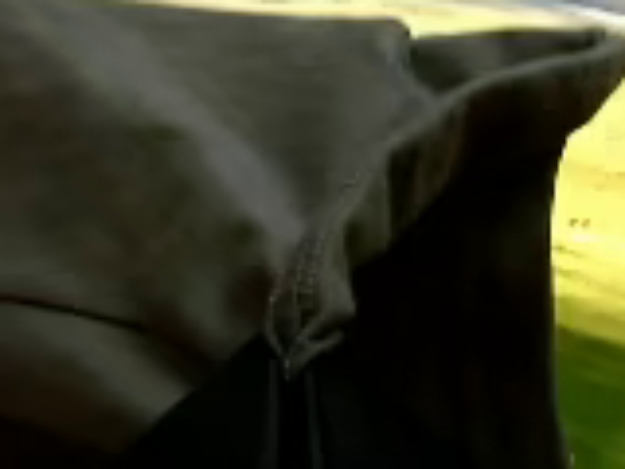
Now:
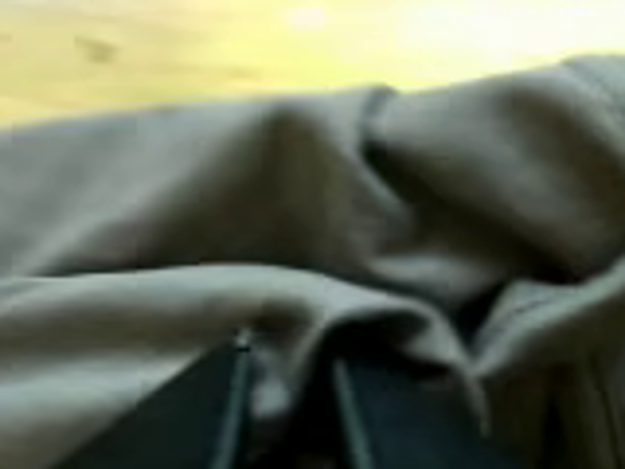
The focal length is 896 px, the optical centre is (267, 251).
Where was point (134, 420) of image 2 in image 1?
on the gripper
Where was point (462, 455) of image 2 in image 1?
on the gripper
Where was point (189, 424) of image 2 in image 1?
on the gripper
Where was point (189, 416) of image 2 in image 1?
on the gripper
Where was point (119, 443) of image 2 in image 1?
on the gripper
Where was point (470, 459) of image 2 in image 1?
on the gripper
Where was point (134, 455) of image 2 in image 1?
on the gripper
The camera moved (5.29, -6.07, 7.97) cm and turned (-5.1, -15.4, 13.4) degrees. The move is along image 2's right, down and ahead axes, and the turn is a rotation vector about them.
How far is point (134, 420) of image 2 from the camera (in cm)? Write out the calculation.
Match in image 1: it moves with the camera, so can't triangulate
Estimated depth ≈ 12.4 cm
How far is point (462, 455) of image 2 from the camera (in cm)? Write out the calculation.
Match in image 1: it moves with the camera, so can't triangulate
Estimated depth ≈ 11.1 cm
